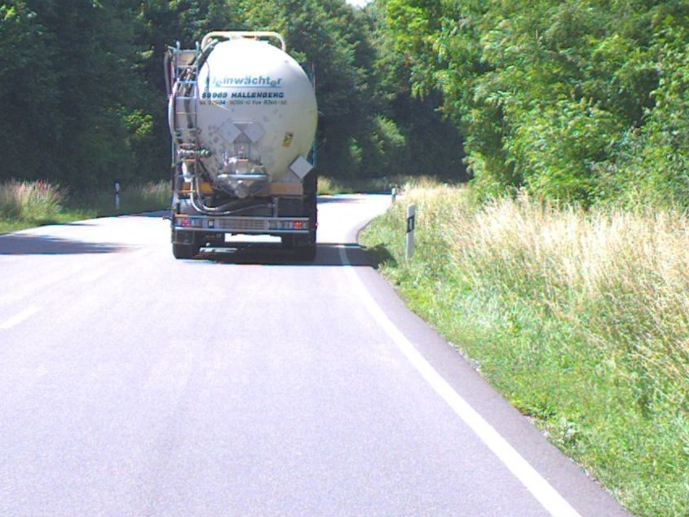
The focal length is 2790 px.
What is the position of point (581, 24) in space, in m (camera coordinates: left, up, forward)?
(-3.67, 3.59, 43.36)

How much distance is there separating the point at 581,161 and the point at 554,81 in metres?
6.94

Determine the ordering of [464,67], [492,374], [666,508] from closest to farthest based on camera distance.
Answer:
[666,508] → [492,374] → [464,67]

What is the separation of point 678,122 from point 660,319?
2291 centimetres

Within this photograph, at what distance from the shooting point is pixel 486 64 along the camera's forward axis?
198 ft

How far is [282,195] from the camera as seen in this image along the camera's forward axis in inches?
1914

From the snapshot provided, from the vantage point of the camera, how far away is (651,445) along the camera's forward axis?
1514 centimetres

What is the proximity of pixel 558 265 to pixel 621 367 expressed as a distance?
30.2 feet

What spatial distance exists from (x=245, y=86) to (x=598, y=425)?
2937cm

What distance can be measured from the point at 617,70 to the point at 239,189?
6499 mm

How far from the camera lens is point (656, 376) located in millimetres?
16668

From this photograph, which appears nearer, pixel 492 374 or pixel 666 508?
pixel 666 508

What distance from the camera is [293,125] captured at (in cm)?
4574

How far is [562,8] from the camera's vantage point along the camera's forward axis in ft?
156

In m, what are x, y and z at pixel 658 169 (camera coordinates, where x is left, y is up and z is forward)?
(-4.42, 1.25, 39.55)

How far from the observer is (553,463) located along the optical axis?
14822 millimetres

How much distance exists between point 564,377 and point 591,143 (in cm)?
2663

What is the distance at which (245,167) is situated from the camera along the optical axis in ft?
150

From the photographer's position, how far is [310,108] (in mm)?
45848

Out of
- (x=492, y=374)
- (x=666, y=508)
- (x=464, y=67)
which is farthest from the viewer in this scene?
(x=464, y=67)

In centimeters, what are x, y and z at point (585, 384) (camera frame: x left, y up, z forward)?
(-160, -83, 1869)
